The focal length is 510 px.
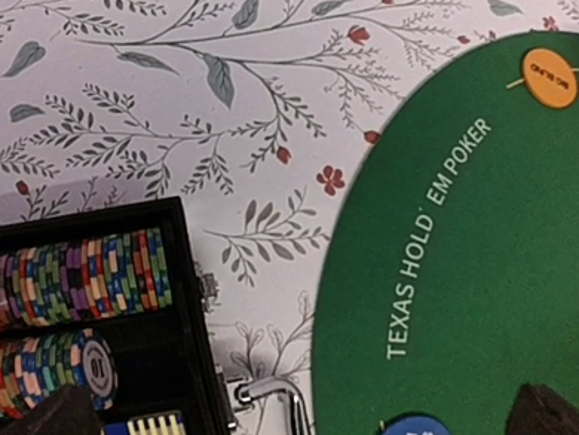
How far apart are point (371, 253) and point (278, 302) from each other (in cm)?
6.0

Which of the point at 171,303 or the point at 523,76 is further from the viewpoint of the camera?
the point at 523,76

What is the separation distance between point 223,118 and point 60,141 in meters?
0.10

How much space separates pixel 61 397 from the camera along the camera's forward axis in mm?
88

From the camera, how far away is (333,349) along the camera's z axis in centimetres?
26.8

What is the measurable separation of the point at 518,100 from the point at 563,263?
11.8 cm

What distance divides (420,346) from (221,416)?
0.12 m

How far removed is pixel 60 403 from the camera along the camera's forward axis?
87 millimetres

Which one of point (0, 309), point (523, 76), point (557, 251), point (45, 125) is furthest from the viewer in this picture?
point (523, 76)

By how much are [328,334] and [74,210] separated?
156mm

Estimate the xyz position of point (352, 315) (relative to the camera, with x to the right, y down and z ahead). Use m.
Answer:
(0.034, 0.054, 0.274)

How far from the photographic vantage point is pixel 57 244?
0.23 meters

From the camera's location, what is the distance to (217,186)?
28.2cm

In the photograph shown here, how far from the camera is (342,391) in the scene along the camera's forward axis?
26.3 cm

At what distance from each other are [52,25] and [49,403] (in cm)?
28.3

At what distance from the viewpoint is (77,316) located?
0.22m

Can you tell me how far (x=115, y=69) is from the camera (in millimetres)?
290

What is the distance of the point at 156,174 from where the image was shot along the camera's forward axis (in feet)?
0.92

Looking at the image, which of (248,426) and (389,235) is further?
(389,235)

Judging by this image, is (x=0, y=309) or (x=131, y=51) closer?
(x=0, y=309)

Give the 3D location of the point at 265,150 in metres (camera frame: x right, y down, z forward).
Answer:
(-0.014, -0.039, 0.291)

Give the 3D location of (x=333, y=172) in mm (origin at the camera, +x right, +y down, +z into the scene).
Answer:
(26, -26, 293)

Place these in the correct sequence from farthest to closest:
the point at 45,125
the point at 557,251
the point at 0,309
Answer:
1. the point at 557,251
2. the point at 45,125
3. the point at 0,309
